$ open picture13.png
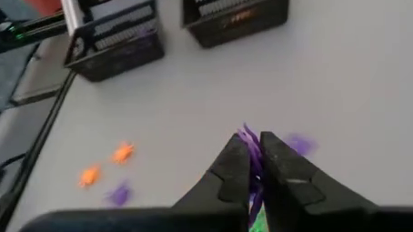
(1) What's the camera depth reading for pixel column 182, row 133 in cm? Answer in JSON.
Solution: {"result_cm": 34.4}
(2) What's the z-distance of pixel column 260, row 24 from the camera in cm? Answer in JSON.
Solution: {"result_cm": 39.7}
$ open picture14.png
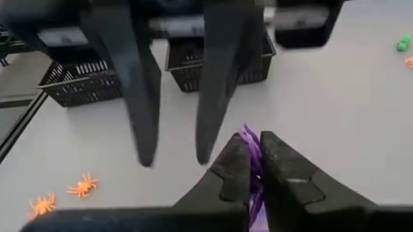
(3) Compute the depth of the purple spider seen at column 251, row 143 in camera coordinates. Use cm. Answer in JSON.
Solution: {"result_cm": 9.4}
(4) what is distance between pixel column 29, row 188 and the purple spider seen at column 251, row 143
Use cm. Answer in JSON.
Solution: {"result_cm": 35.1}
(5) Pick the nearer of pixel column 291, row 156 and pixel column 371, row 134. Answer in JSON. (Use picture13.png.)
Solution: {"result": "pixel column 291, row 156"}
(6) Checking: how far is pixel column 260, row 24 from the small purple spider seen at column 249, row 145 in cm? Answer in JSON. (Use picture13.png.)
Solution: {"result_cm": 33.9}
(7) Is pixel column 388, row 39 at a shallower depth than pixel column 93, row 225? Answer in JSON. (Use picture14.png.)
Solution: {"result": false}
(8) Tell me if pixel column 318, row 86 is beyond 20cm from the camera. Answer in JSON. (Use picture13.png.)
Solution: {"result": true}
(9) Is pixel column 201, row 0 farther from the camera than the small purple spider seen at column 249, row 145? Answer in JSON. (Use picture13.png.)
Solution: {"result": true}
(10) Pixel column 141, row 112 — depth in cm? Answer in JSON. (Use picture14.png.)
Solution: {"result_cm": 14.4}
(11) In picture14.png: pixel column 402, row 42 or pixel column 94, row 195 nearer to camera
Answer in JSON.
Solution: {"result": "pixel column 94, row 195"}
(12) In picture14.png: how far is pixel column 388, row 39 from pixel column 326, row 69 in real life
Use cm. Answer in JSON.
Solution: {"result_cm": 13.5}
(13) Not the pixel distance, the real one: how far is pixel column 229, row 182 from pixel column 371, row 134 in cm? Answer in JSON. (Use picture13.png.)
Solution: {"result_cm": 24.2}
